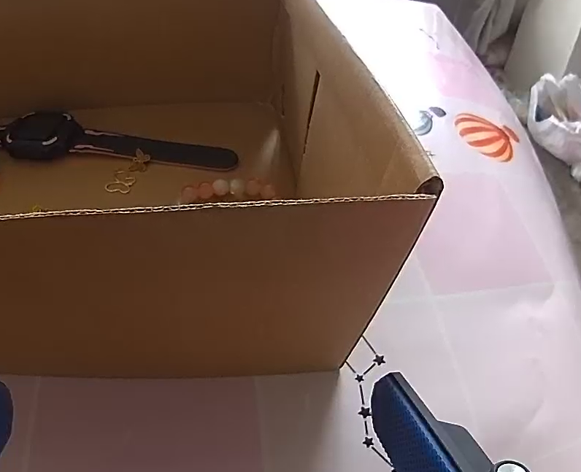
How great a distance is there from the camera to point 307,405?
0.188 meters

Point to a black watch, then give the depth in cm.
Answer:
(51, 137), 26.2 cm

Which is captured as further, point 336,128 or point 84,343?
point 336,128

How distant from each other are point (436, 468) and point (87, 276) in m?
0.102

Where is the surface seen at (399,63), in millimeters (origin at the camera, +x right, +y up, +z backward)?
(112, 166, -410)

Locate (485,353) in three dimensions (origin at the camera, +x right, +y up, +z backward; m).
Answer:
(0.106, -0.059, -0.217)

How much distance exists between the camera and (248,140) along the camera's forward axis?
29.9 centimetres

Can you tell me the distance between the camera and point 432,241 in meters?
0.262

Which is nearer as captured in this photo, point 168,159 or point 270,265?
point 270,265

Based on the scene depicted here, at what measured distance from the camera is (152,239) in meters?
0.109

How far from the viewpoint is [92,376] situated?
0.582 ft

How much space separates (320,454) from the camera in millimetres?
174

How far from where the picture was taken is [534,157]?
34.8 centimetres

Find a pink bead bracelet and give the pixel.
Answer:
[230,190]

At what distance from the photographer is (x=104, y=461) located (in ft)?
0.511

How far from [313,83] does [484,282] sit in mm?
147

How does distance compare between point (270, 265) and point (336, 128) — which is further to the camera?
point (336, 128)

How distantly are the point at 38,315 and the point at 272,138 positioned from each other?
0.685ft

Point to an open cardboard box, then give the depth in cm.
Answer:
[73, 290], 12.2 cm

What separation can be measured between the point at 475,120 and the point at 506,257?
153 millimetres
